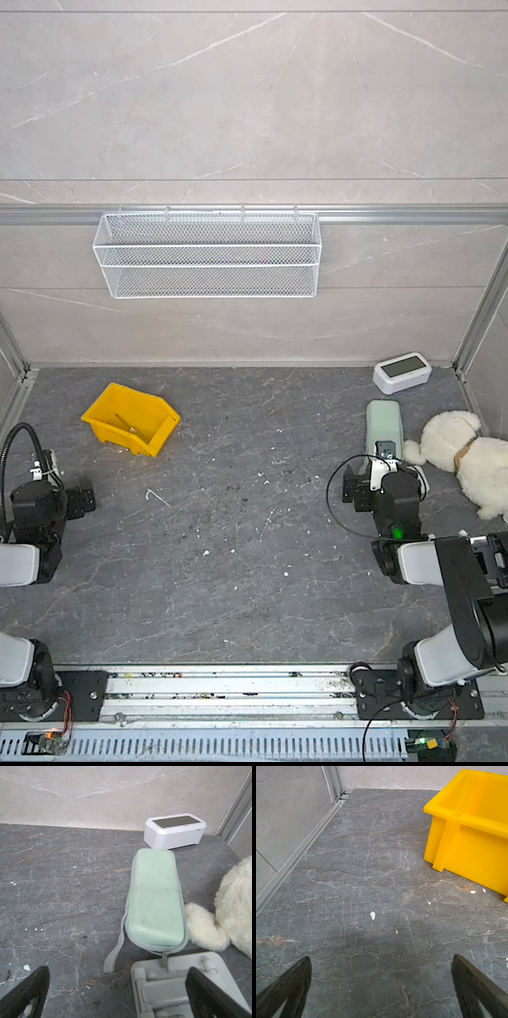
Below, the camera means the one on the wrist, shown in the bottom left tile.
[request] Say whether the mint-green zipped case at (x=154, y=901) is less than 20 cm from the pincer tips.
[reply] Yes
